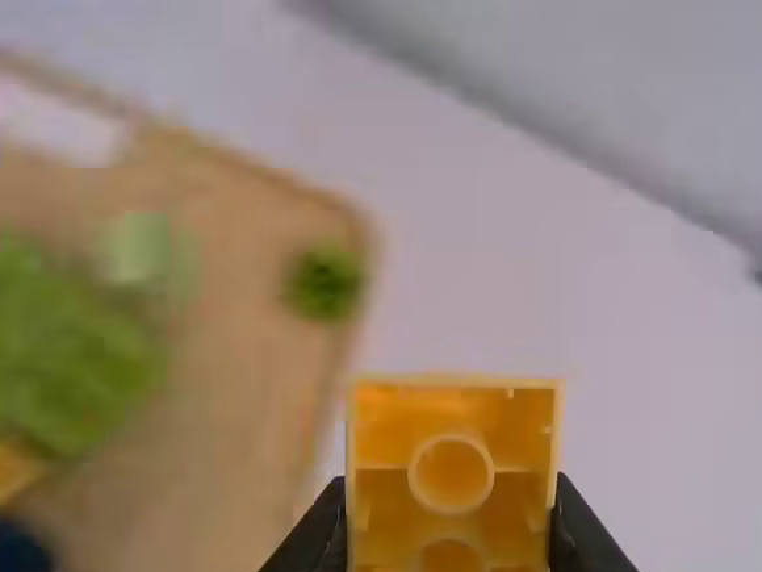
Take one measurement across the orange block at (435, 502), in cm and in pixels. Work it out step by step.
Real span ~ 3.1 cm
Opposite edges: (346, 502), (553, 502)
Span in the image = 553 - 346 = 207 px
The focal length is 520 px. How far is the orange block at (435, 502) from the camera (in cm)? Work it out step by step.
Distance from the camera = focal length * real span / span in the image = 520 * 3.1 / 207 = 7.8 cm
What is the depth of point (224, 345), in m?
0.244
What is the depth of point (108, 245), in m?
0.236
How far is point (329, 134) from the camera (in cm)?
29.9
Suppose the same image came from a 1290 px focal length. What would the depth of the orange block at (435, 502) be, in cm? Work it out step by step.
Distance from the camera = focal length * real span / span in the image = 1290 * 3.1 / 207 = 19.3 cm
